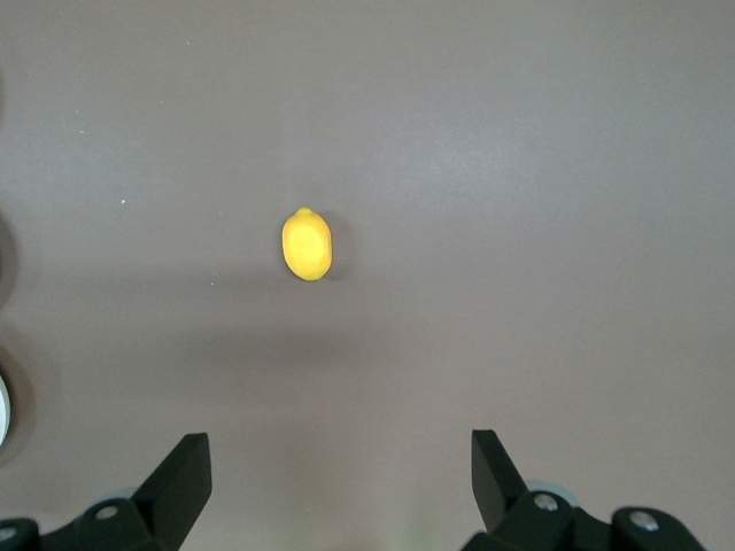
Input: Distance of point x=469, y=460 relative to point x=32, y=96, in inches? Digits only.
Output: 30.2
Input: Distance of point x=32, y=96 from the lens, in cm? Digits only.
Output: 57.2
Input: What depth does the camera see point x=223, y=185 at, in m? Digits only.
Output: 0.583
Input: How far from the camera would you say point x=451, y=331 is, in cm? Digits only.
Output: 60.4
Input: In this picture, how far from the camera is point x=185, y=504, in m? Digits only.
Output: 0.130
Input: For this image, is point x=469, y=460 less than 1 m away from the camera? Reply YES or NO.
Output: YES
